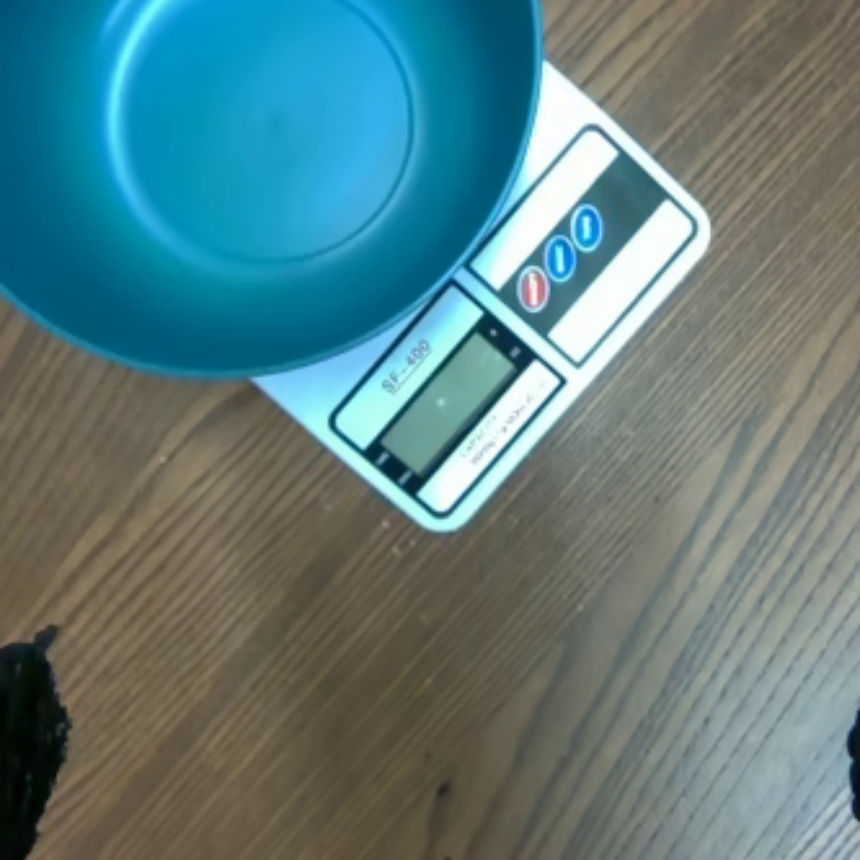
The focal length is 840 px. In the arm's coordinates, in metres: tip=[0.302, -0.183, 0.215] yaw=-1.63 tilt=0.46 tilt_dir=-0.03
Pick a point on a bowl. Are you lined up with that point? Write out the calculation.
Bowl: at (215, 122)
Going straight down, the gripper lands at: (476, 493)
Gap right in the picture ≈ -0.087 m
Gap up in the picture ≈ 0.123 m
Picture right, in the arm's axes = (cos(yaw), sin(yaw)) = (cos(-1.63), sin(-1.63)) = (-0.059, -0.998)
Picture up, in the arm's axes = (-sin(yaw), cos(yaw)) = (0.998, -0.059)
Move = gap right · picture right + gap up · picture up = -0.087 · (-0.059, -0.998) + 0.123 · (0.998, -0.059) = (0.128, 0.080) m
Goal = tip + move = (0.302, -0.183) + (0.128, 0.080) = (0.430, -0.103) m
Distance to move = √(0.128² + 0.080²) = 0.151 m
Lined up (within 0.02 m)? 0.151 ≥ 0.02, so no
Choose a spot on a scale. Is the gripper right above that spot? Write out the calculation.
Scale: at (522, 342)
Going straight down, the gripper lands at: (476, 493)
Gap right in the picture ≈ 0.016 m
Gap up in the picture ≈ 0.054 m
Picture right, in the arm's axes = (cos(yaw), sin(yaw)) = (cos(-1.63), sin(-1.63)) = (-0.059, -0.998)
Picture up, in the arm's axes = (-sin(yaw), cos(yaw)) = (0.998, -0.059)
Move = gap right · picture right + gap up · picture up = 0.016 · (-0.059, -0.998) + 0.054 · (0.998, -0.059) = (0.053, -0.019) m
Goal = tip + move = (0.302, -0.183) + (0.053, -0.019) = (0.355, -0.202) m
Distance to move = √(0.053² + (-0.019)²) = 0.056 m
Lined up (within 0.02 m)? 0.056 ≥ 0.02, so no
